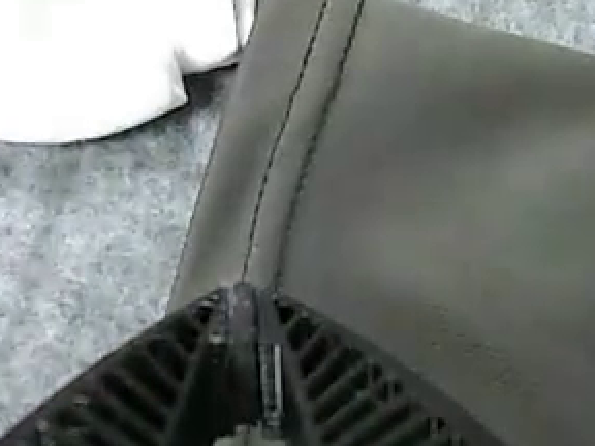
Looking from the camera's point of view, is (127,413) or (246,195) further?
(246,195)

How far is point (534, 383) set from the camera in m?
0.159

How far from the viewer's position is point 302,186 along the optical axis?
0.164 m

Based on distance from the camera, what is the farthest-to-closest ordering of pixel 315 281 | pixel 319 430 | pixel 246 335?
pixel 315 281
pixel 246 335
pixel 319 430

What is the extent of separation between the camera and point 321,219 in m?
0.163

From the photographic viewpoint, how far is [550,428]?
0.516 ft

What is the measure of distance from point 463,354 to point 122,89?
0.247 feet

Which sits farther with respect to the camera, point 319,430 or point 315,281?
point 315,281

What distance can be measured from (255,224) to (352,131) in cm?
2.4

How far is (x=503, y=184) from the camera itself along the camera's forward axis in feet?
0.547

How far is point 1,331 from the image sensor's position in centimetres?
17.1

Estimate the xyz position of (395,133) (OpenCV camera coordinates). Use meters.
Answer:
(0.018, -0.016, 0.167)

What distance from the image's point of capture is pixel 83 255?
17.5 cm

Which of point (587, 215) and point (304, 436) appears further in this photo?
point (587, 215)

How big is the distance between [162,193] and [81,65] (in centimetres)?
2.9

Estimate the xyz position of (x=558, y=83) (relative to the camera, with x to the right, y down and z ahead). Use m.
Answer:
(0.047, -0.025, 0.170)

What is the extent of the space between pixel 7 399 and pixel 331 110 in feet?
0.251

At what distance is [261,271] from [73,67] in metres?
0.050

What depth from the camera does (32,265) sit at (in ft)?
0.570

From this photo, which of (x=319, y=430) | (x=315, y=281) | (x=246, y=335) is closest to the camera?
(x=319, y=430)

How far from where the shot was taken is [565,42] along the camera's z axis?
0.625ft

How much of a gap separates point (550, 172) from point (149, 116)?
0.073 m

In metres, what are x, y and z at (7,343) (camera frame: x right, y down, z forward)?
(-0.052, 0.021, 0.170)
